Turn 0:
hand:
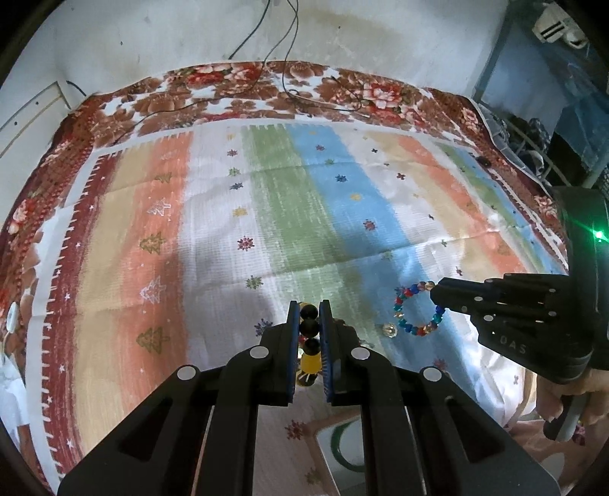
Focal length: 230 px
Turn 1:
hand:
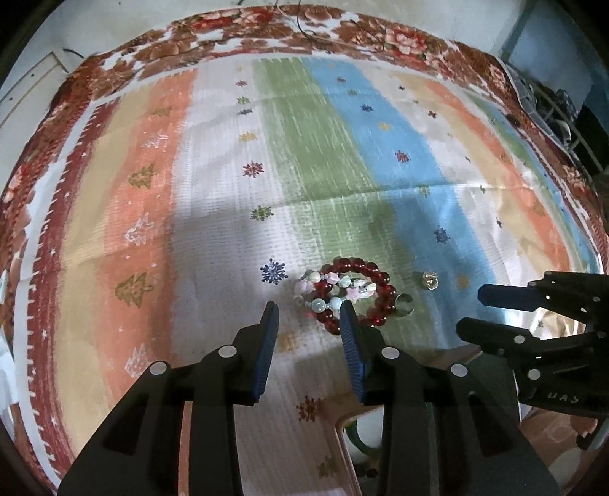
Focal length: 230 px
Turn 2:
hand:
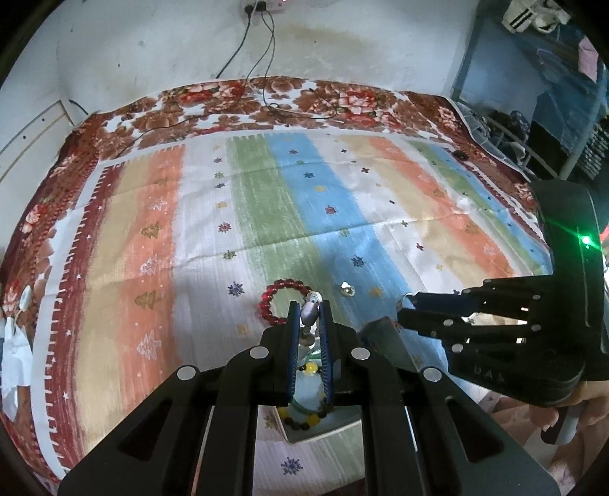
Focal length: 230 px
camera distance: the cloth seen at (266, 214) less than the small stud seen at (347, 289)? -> no
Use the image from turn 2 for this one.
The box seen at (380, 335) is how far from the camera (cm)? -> 23.7
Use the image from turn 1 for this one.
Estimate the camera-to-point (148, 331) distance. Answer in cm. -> 15.4
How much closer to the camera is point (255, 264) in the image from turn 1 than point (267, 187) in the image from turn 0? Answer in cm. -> 18.0
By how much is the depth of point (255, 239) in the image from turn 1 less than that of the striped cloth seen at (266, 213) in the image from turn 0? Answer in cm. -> 13.8
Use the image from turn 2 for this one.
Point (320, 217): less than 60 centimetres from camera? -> yes
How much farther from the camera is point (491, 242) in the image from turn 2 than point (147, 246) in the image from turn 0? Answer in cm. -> 16.6
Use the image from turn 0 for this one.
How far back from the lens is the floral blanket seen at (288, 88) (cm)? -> 65.9
